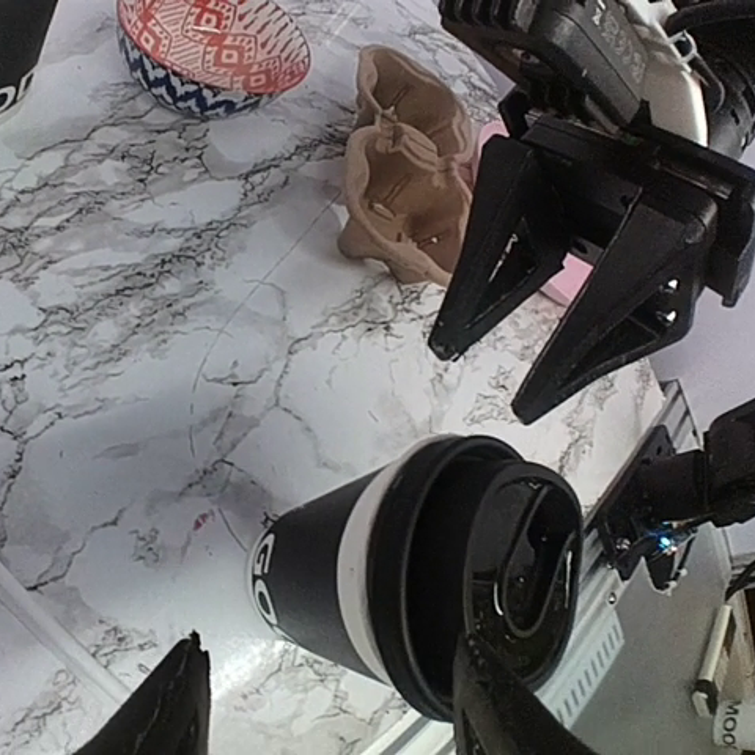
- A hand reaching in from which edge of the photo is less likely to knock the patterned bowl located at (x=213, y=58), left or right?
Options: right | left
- right
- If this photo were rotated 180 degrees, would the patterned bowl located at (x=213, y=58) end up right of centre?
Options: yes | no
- yes
